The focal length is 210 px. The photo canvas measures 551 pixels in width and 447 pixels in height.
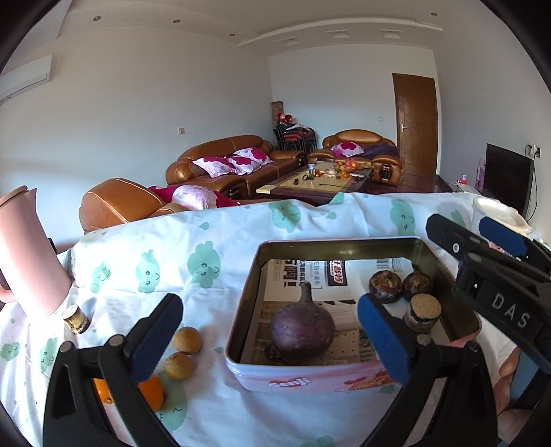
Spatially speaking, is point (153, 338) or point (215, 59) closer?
point (153, 338)

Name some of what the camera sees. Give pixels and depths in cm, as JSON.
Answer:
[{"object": "orange", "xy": [152, 392], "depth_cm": 10.9}, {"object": "cloth", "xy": [224, 241], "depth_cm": 26.5}, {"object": "tin tray", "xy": [241, 309], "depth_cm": 16.1}, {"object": "purple round fruit", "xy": [302, 332], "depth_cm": 13.3}]

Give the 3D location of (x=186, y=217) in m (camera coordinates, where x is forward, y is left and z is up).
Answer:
(0.289, 0.120, 0.025)

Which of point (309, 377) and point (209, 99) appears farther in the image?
point (209, 99)

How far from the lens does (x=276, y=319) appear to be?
0.479 ft

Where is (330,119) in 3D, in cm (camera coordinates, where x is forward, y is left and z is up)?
(367.5, -124.5, 234.3)

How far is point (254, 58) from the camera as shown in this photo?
3.18 meters

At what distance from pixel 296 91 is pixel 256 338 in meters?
4.74

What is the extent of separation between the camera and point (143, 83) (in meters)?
1.70

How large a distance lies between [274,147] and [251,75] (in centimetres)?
164.0

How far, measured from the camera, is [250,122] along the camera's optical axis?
3524mm

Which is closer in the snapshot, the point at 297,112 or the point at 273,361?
the point at 273,361

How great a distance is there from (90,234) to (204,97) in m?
3.14

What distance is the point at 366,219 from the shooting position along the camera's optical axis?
0.26 metres

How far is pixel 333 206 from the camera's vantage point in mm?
279

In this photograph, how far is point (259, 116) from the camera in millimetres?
3706

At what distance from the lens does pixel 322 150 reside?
132.89 inches

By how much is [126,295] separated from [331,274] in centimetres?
27.5
